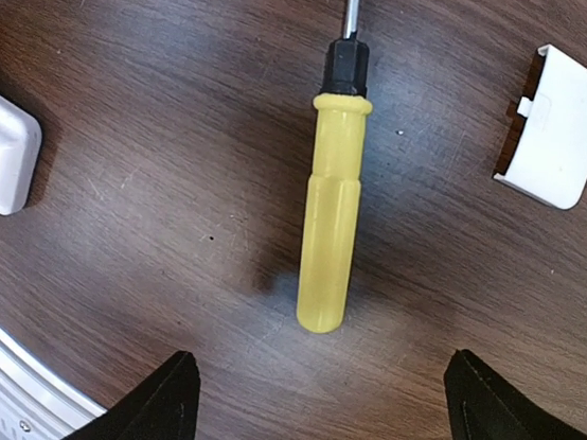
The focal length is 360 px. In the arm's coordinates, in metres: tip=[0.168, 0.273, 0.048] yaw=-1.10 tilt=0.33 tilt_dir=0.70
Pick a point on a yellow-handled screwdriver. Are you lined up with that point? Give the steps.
Yellow-handled screwdriver: at (334, 193)
Where the gripper would land: (327, 335)
Offset right in the picture: about 0.003 m
Offset up in the picture: about 0.049 m
Picture right, in the arm's axes = (cos(yaw), sin(yaw)) = (cos(-1.10), sin(-1.10)) = (0.454, -0.891)
Picture up, in the arm's axes = (-sin(yaw), cos(yaw)) = (0.891, 0.454)
Move = offset right * picture right + offset up * picture up = 0.003 * (0.454, -0.891) + 0.049 * (0.891, 0.454) = (0.045, 0.020) m
Goal = tip + move = (0.168, 0.273) + (0.045, 0.020) = (0.213, 0.293) m
Length of the move = sqrt(0.045^2 + 0.020^2) = 0.049 m
Lined up (within 0.02 m)? 0.049 >= 0.02, so no
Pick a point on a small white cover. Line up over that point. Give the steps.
Small white cover: at (567, 116)
Where the gripper would land: (327, 335)
Offset right in the picture: about 0.089 m
Offset up in the picture: about 0.076 m
Picture right, in the arm's axes = (cos(yaw), sin(yaw)) = (cos(-1.10), sin(-1.10)) = (0.454, -0.891)
Picture up, in the arm's axes = (-sin(yaw), cos(yaw)) = (0.891, 0.454)
Move = offset right * picture right + offset up * picture up = 0.089 * (0.454, -0.891) + 0.076 * (0.891, 0.454) = (0.108, -0.045) m
Goal = tip + move = (0.168, 0.273) + (0.108, -0.045) = (0.276, 0.228) m
Length of the move = sqrt(0.108^2 + (-0.045)^2) = 0.117 m
Lined up already (within 0.02 m)? 0.117 >= 0.02, so no
